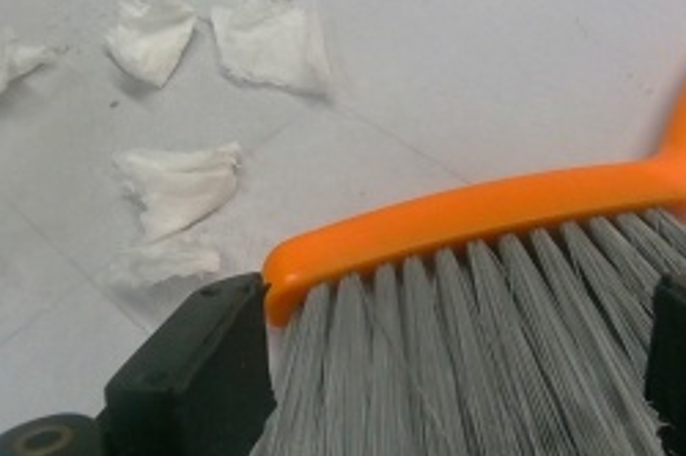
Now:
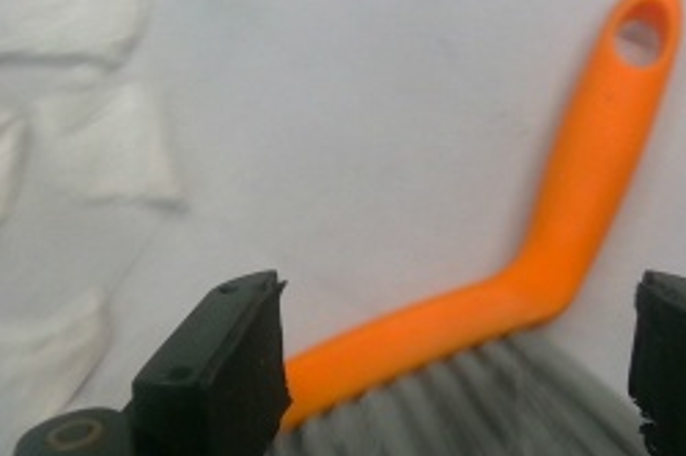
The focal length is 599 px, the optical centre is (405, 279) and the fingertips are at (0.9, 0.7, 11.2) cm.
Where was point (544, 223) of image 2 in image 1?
[684, 130]
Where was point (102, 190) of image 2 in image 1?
[259, 77]
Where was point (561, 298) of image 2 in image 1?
out of view
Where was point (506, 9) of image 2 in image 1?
[636, 5]
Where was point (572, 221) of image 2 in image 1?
out of view
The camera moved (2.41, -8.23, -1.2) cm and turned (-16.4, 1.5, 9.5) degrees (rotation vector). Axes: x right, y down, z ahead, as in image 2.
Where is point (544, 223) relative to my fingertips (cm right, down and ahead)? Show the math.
In image 1: (684, 130)
Lens distortion: small
Corrected for the turn = (684, 130) rotated by (16.4, -1.5, -9.5) degrees = (654, -119)
Parallax in y = -119 − 223 = -342 px
Pixels from centre = -119 − 279 = -398 px
Depth = (focal length × move down − pixels from centre × move ahead) / parallax = (599 × (-8.23) − (-398) × (-1.2)) / (-342) = (-4929.77 − 477.6) / (-342) = -5407.37 / (-342) = 15.8 cm
Right of the camera = (x − centre x) × depth / focal length = (544 − 405) × 15.8 / 599 = 3.7 cm
Down from the camera = (y − centre y) × depth / focal length = (223 − 279) × 15.8 / 599 = -1.5 cm
From the fingertips = (right, down, depth) − fingertips = (3.7, -1.5, 15.8) − (0.9, 0.7, 11.2) = (2.8, -2.2, 4.6) cm
Between the fingers? no
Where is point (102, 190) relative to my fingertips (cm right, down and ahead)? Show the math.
In image 1: (259, 77)
Lens distortion: small
Corrected for the turn = (259, 77) rotated by (16.4, -1.5, -9.5) degrees = (167, -108)
Parallax in y = -108 − 190 = -298 px
Pixels from centre = -108 − 279 = -387 px
Depth = (focal length × move down − pixels from centre × move ahead) / parallax = (599 × (-8.23) − (-387) × (-1.2)) / (-298) = (-4929.77 − 464.4) / (-298) = -5394.17 / (-298) = 18.1 cm
Right of the camera = (x − centre x) × depth / focal length = (102 − 405) × 18.1 / 599 = -9.2 cm
Down from the camera = (y − centre y) × depth / focal length = (190 − 279) × 18.1 / 599 = -2.7 cm
From the fingertips = (right, down, depth) − fingertips = (-9.2, -2.7, 18.1) − (0.9, 0.7, 11.2) = (-10.1, -3.4, 6.9) cm
Between the fingers? no
